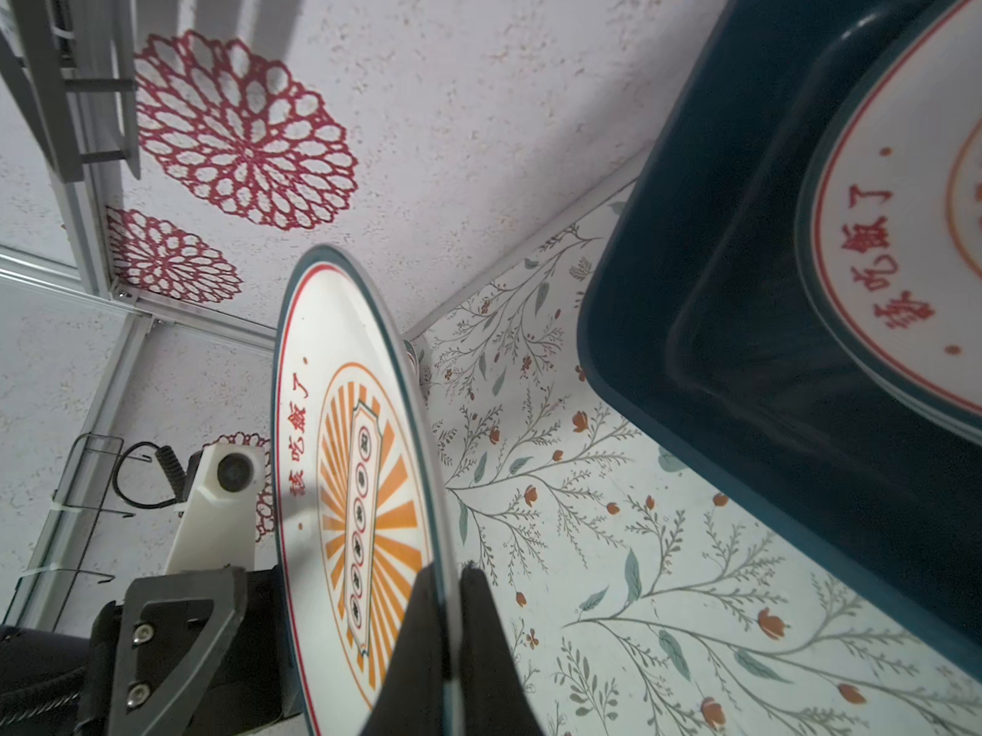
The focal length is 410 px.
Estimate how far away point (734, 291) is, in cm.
24.0
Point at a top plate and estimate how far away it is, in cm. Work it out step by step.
Position in the image: (921, 216)
Edges: (921, 33), (921, 403)
Size in the image = 403 - 33 = 370 px
Real size: about 13.5 cm
Distance from the camera = focal length * real size / size in the image = 410 * 13.5 / 370 = 15.0 cm
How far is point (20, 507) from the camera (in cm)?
52.5
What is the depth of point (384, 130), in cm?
37.6
